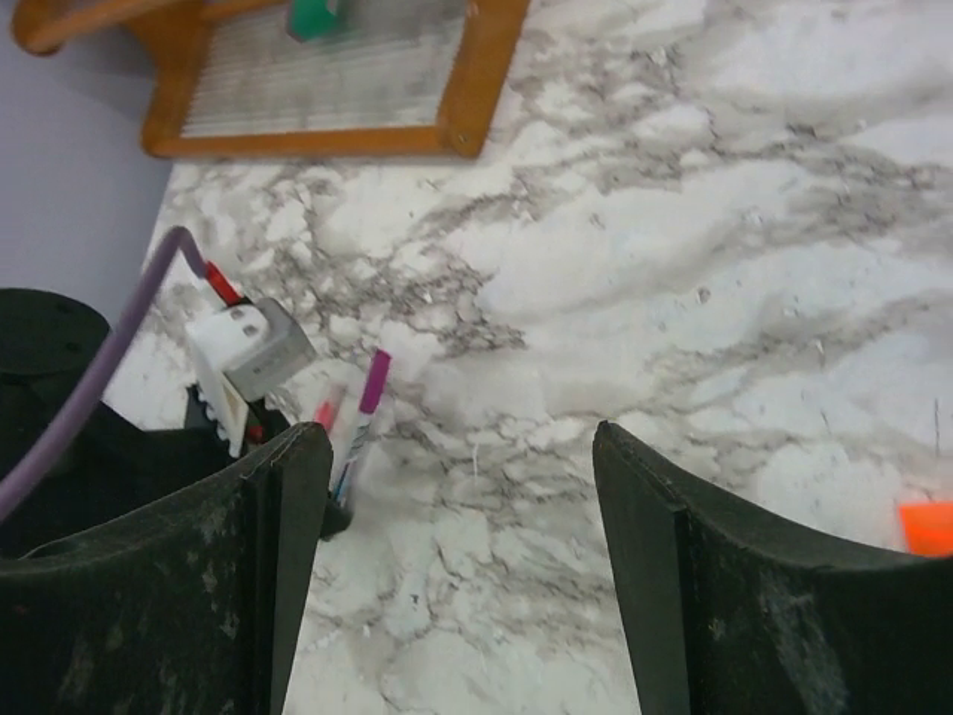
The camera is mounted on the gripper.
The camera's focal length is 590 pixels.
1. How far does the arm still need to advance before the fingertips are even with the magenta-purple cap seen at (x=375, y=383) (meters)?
0.164m
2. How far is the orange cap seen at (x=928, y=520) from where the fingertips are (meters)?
0.192m
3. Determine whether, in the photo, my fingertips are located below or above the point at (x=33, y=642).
above
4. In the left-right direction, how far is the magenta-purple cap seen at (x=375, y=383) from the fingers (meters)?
0.064m left
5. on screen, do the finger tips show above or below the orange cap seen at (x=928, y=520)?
above
